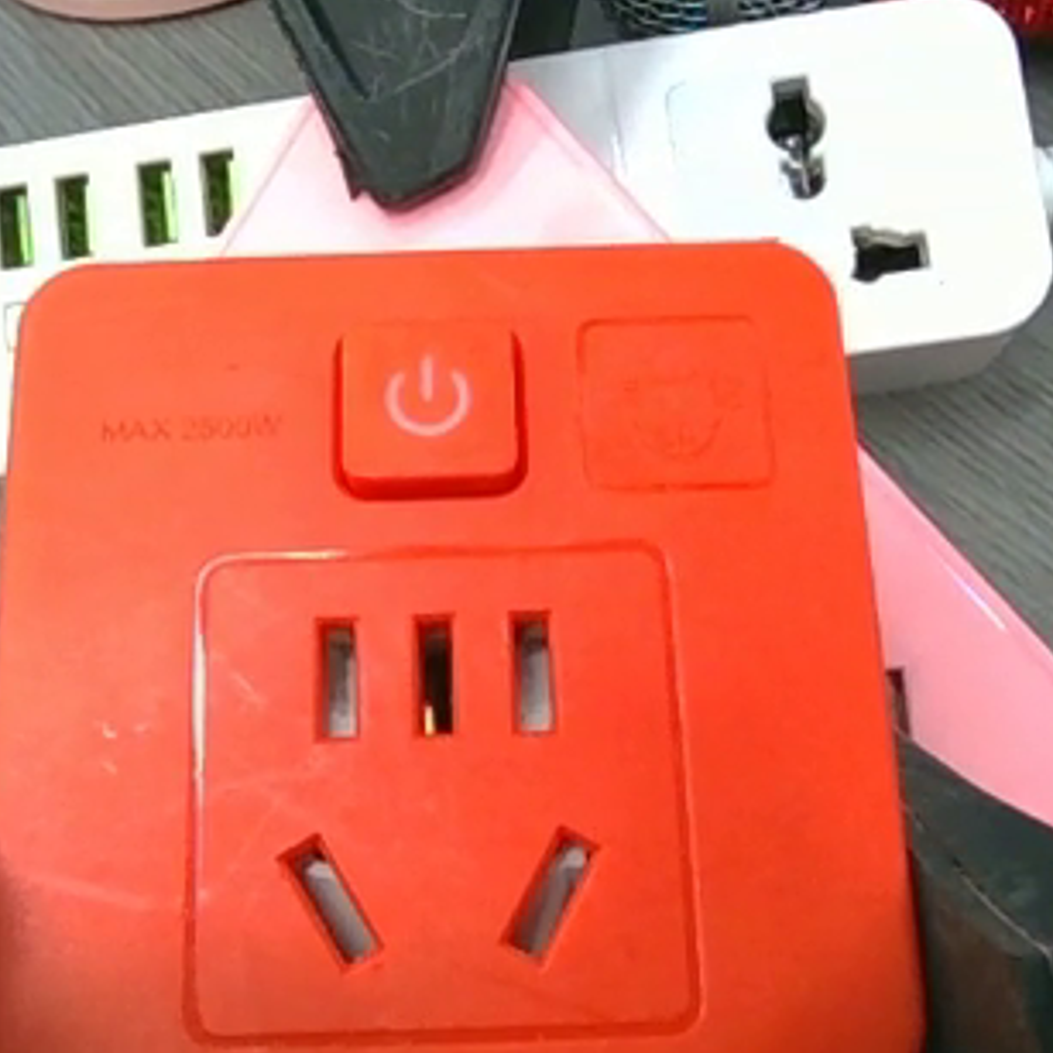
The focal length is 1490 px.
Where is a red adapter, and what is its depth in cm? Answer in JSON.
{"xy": [447, 831], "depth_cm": 9.7}
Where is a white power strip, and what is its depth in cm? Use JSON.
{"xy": [914, 214], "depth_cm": 20.0}
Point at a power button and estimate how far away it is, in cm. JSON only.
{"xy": [427, 396], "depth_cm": 10.4}
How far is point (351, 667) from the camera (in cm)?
10.3
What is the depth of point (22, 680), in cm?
10.1
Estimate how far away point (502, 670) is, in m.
0.101
